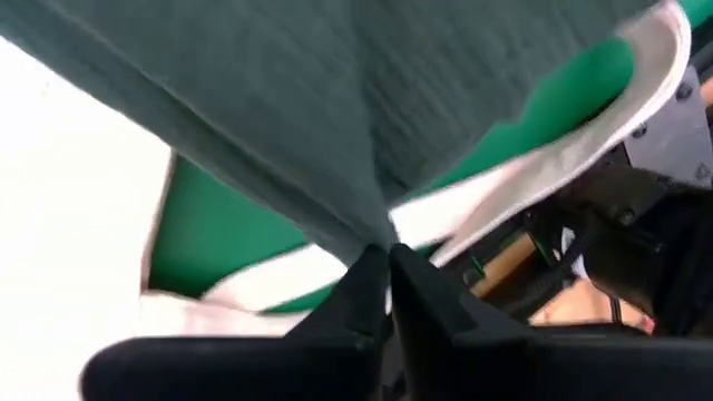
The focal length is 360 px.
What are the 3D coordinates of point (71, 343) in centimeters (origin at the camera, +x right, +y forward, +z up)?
(-12.4, 15.5, -6.1)

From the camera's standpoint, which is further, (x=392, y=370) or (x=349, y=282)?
(x=392, y=370)

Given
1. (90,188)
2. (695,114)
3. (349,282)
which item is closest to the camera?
(349,282)

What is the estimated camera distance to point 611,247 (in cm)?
15.7

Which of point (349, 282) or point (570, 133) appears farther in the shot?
point (570, 133)

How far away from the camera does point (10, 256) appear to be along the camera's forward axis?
14.1cm

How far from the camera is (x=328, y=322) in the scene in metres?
0.060

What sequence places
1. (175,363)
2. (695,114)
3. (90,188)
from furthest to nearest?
(695,114) > (90,188) > (175,363)

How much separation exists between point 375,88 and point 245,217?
0.081 m

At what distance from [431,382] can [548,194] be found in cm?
14.2

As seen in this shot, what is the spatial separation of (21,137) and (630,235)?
0.781ft

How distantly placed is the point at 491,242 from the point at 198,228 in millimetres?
143

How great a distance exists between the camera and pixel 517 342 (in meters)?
0.042

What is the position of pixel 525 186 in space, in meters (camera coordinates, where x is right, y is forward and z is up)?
(0.084, 0.181, 0.008)

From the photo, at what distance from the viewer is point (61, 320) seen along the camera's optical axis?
5.97 inches

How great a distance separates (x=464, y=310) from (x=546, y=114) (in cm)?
16.0

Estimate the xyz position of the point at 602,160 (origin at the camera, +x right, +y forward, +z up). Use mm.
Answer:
(112, 164, 19)

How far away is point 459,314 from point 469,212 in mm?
134

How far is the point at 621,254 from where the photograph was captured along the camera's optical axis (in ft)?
0.499

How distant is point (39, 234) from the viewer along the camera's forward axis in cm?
14.1

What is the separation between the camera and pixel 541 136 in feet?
0.623

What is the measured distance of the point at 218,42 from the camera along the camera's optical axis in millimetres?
111

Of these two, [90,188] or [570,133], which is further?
[570,133]
